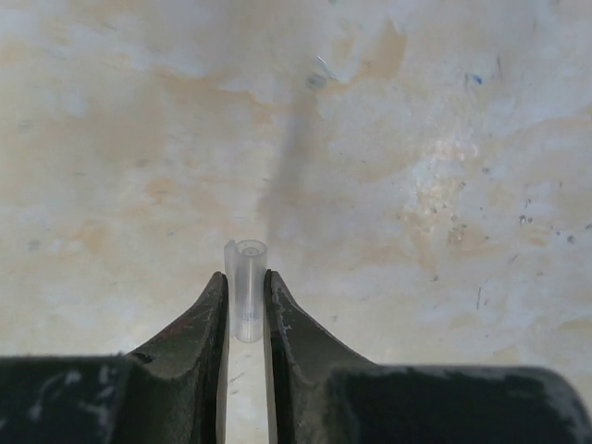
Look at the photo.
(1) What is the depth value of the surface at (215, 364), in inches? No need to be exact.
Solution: Roughly 3 in
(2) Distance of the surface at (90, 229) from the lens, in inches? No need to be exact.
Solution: Roughly 8 in
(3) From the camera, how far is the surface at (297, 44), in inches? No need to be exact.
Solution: Roughly 6 in
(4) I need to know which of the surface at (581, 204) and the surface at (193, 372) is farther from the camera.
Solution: The surface at (581, 204)
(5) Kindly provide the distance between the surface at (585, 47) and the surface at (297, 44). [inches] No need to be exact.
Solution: Roughly 4 in
